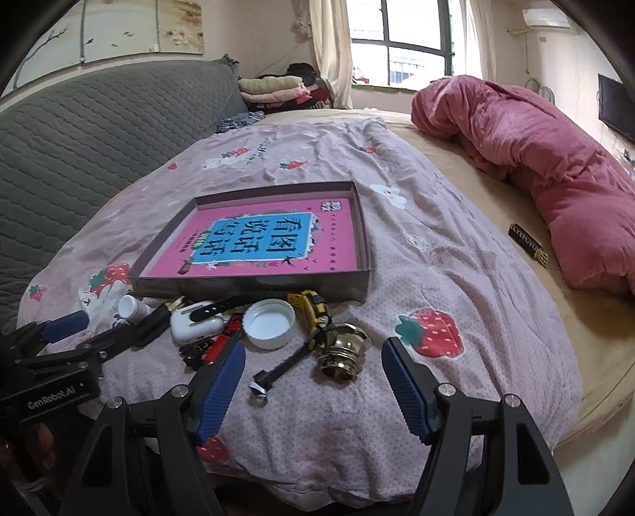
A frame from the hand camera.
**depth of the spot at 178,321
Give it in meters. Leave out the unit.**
0.222

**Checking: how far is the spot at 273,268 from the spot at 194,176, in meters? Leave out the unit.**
0.502

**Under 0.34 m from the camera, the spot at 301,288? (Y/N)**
Y

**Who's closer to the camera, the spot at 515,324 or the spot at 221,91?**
spot at 515,324

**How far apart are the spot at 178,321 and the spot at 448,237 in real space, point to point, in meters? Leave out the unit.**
0.357

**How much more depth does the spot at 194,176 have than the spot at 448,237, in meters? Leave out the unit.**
0.277

